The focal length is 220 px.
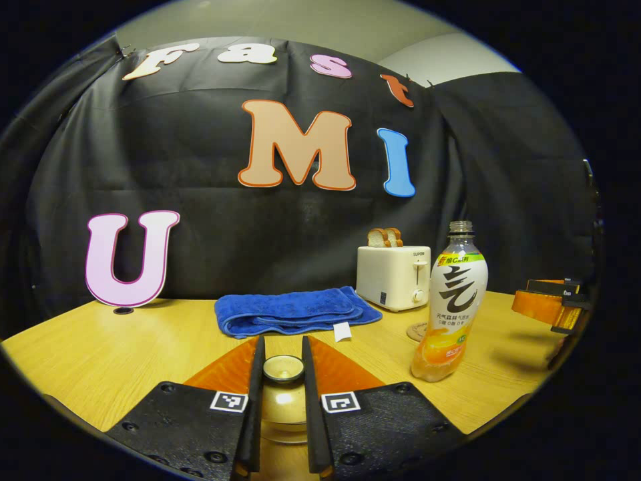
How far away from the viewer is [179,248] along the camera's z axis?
1.578ft

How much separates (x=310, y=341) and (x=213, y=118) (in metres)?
0.64

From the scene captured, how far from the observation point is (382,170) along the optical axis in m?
0.69

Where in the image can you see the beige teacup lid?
(283, 369)

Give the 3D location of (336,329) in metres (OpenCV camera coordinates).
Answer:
(0.034, 0.180, 0.357)

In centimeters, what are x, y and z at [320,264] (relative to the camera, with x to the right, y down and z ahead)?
(0.0, 8.0, 63.6)

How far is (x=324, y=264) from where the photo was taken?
2.099ft

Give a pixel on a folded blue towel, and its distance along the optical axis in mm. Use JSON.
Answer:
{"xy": [296, 310], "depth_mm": 402}

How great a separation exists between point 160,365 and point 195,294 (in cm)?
36.3

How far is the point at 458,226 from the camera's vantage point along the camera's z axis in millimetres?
190

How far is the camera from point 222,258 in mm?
528

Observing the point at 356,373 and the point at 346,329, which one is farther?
the point at 346,329

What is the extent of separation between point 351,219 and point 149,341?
621 millimetres

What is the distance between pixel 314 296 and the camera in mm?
506

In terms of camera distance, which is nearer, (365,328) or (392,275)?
(365,328)

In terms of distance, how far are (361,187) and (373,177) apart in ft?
0.22

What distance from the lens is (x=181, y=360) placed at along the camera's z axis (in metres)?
0.20

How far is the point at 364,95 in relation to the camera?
25.74 inches

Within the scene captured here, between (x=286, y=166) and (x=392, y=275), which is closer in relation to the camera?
(x=392, y=275)
